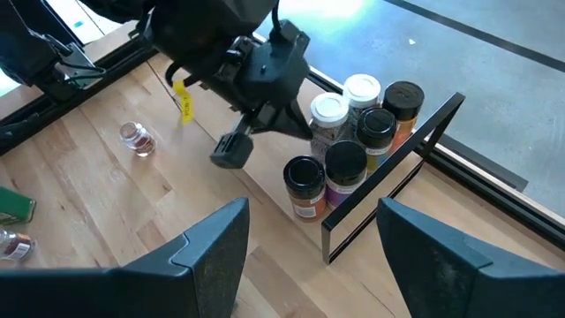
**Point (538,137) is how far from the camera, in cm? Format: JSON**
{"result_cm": 128.4}

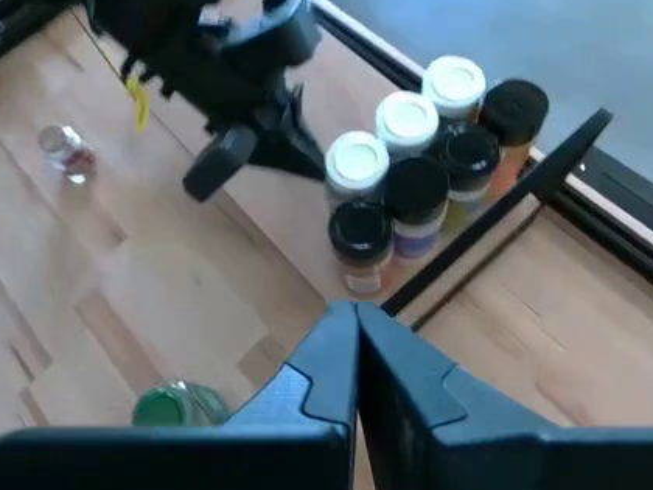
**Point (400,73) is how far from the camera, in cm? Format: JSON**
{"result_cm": 54.0}

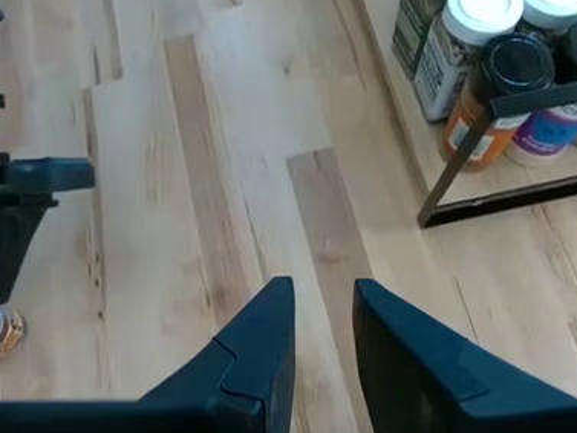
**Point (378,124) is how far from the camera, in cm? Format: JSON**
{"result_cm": 44.7}

